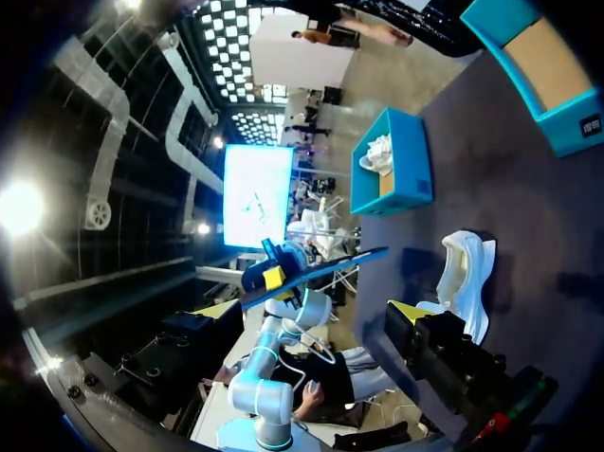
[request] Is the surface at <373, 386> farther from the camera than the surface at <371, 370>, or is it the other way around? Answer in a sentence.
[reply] The surface at <371, 370> is the more distant one.
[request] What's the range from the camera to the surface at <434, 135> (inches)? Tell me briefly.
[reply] Roughly 18.4 in.
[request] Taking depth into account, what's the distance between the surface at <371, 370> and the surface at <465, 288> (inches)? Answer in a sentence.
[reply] My estimate is 40.1 in.
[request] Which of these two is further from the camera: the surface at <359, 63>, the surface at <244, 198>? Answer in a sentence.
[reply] The surface at <359, 63> is more distant.
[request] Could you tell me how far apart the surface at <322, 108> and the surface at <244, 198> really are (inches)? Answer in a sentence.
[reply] It's about 234.6 in.
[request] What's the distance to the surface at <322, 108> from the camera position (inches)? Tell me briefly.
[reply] Approximately 243.5 in.
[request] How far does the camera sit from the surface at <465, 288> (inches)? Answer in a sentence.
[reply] The depth is 9.9 in.
